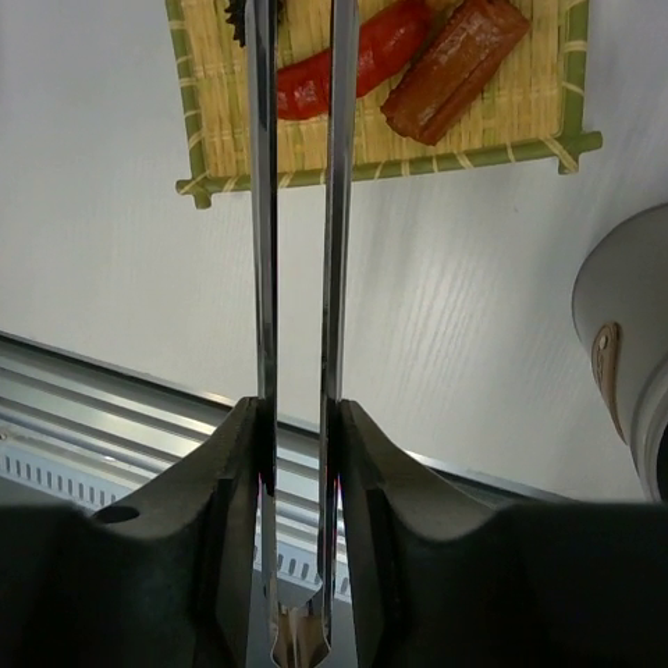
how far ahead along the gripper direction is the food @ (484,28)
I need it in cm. 18.7 centimeters.
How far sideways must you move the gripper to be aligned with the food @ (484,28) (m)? 0.084 meters to the right.
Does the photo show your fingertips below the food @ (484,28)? Yes.
